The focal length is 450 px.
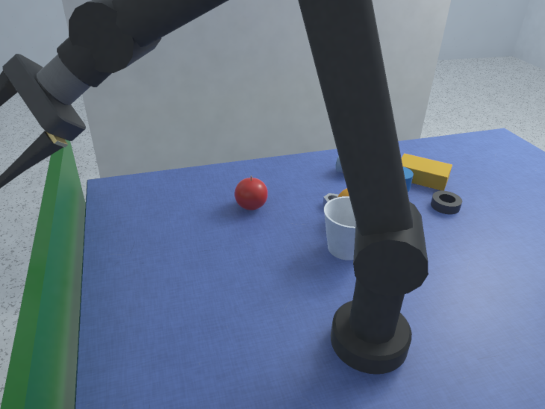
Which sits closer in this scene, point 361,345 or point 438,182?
point 361,345

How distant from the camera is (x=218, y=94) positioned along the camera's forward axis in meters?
1.32

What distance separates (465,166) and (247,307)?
2.145ft

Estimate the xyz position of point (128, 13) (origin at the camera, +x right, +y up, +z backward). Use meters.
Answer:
(-0.156, 0.206, -0.490)

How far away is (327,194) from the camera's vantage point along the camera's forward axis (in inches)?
35.36

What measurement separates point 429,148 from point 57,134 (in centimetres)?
86.0

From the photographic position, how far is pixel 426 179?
954 millimetres

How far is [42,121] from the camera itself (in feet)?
1.75

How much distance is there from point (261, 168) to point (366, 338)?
0.53 m

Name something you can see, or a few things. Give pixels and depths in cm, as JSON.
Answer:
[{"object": "box", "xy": [428, 172], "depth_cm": 94.7}]

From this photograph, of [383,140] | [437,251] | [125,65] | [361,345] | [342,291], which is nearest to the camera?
[383,140]

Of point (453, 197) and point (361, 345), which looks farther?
point (453, 197)

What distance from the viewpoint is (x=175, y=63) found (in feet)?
4.04

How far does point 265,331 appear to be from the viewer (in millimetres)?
633

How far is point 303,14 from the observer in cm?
39.3

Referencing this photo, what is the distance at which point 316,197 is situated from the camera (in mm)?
919

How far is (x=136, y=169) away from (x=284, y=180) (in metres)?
0.59

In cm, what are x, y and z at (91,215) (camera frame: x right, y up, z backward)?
(-33.7, -2.0, -85.1)
